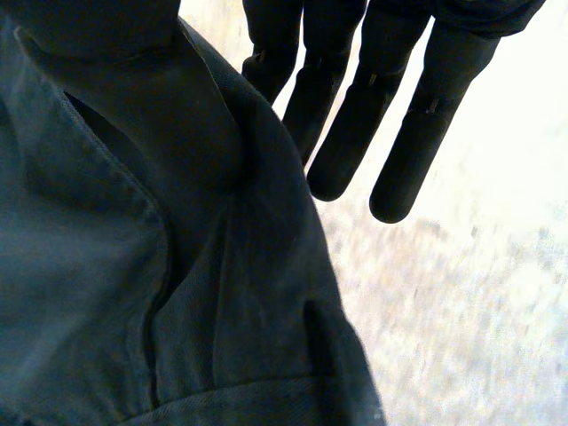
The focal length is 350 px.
the spot at pixel [504, 82] distance to camera - 602 mm
the spot at pixel [470, 287] to the spot at pixel [534, 379] straight line - 163 mm
distance from camera to the spot at pixel [456, 258] - 598 mm
the spot at pixel [441, 301] depth (from camera) - 598 mm
